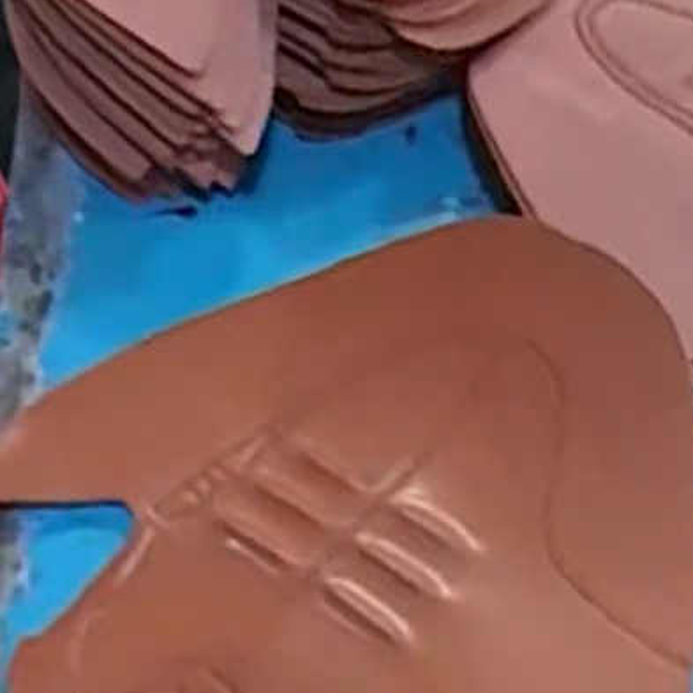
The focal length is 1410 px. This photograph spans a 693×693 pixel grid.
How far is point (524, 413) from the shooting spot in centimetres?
35.3

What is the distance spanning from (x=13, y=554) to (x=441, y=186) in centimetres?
16.3

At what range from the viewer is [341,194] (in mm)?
427

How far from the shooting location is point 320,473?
0.351 meters

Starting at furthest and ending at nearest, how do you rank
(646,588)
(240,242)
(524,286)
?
1. (240,242)
2. (524,286)
3. (646,588)

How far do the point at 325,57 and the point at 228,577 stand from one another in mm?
166

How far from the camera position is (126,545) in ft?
1.130

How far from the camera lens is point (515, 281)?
37.1cm

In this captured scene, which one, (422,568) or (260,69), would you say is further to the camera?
(260,69)

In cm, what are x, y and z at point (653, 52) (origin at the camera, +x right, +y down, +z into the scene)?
(9.1, -8.7, 40.9)

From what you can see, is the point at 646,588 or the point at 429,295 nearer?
the point at 646,588

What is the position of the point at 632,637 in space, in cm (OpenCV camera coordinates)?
(6.3, 6.4, 31.8)

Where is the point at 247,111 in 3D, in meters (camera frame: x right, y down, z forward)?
(-0.028, -0.066, 0.391)

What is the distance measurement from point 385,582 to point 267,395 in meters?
0.061

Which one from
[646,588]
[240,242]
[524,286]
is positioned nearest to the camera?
[646,588]

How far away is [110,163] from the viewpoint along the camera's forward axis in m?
0.422

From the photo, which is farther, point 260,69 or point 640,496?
point 260,69

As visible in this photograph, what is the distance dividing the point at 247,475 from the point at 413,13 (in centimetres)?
14.9

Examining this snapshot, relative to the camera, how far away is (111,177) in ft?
1.391

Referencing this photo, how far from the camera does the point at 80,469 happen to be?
358 millimetres

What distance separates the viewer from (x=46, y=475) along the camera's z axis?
1.171 ft

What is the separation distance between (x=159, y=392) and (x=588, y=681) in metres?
0.132
